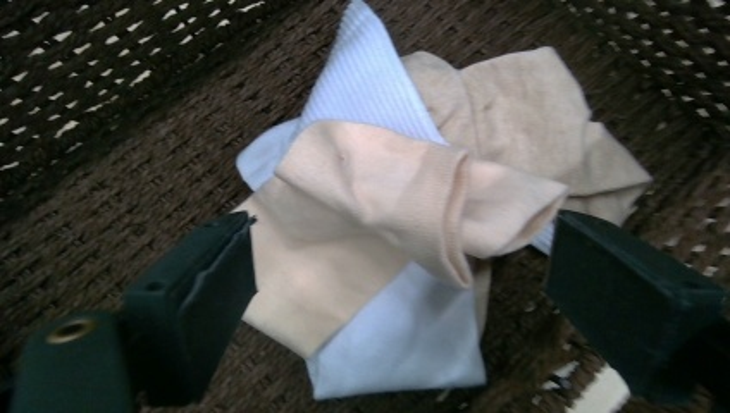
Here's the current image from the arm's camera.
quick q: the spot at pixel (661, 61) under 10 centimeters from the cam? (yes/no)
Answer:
No.
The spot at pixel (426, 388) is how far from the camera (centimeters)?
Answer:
About 17.8 centimeters.
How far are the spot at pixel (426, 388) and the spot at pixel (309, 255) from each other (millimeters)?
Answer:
About 85 millimeters.
